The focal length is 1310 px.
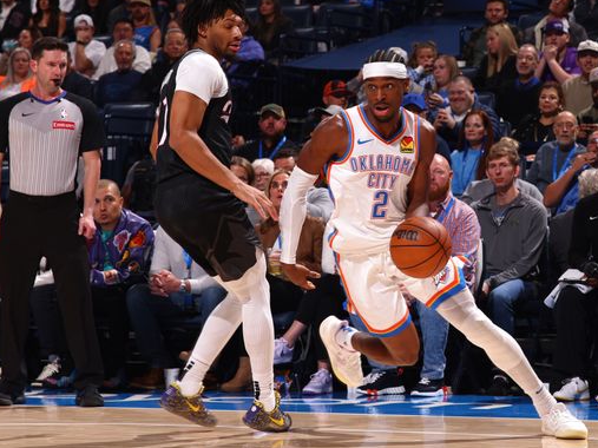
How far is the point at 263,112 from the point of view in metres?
10.9

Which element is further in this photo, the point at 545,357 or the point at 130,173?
the point at 130,173

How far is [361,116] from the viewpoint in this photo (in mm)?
5992

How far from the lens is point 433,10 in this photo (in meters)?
14.9

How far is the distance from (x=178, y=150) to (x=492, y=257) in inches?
145

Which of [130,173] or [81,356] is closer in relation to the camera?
[81,356]

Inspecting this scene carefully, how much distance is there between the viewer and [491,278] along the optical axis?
879cm

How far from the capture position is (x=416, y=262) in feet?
18.4

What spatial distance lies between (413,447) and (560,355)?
2646 millimetres

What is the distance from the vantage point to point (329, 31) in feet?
46.3

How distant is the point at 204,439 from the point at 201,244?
917 millimetres

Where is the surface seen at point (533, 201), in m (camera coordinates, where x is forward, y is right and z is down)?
(8.95, 1.60, -0.16)

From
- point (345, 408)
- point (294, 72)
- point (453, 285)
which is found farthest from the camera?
point (294, 72)

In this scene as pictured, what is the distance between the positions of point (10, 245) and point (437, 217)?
2.74 metres

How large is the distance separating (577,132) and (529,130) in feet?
2.97

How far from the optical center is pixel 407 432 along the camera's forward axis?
21.0ft

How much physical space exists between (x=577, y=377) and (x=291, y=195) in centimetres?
293

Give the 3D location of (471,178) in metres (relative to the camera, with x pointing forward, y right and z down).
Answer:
(10.04, 1.32, -0.35)

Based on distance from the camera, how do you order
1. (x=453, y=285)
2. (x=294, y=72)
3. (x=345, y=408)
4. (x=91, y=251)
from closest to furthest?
1. (x=453, y=285)
2. (x=345, y=408)
3. (x=91, y=251)
4. (x=294, y=72)

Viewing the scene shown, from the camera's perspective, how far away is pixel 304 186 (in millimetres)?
5985

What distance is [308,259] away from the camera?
9200 millimetres

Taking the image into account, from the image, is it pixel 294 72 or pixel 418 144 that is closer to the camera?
pixel 418 144

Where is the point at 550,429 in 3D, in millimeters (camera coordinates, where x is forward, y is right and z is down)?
(5989, 1152, 944)
